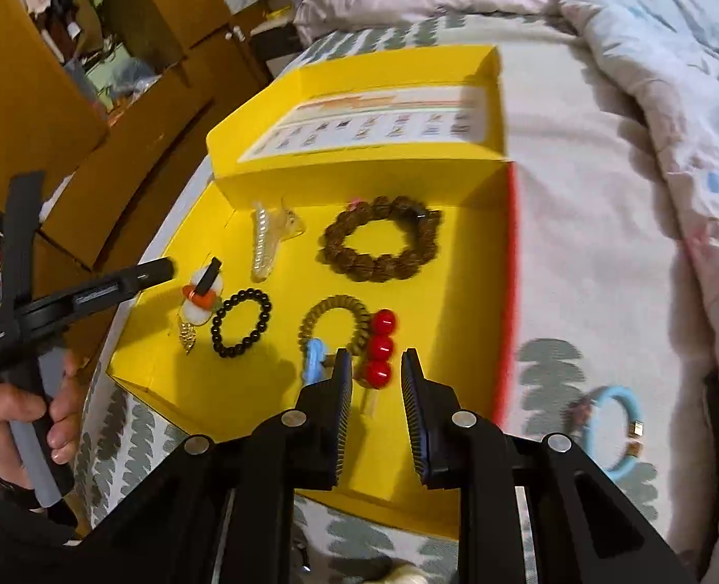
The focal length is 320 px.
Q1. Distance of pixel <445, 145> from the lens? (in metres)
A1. 0.247 metres.

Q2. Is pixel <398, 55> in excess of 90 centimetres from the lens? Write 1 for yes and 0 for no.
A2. 0

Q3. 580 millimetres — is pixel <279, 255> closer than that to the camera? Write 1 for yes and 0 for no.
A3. 1

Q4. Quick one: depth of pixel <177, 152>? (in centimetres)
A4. 93.4 centimetres.

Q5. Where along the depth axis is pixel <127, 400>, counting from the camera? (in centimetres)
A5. 28.4 centimetres.

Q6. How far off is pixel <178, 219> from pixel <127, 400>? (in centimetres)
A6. 27.0 centimetres.

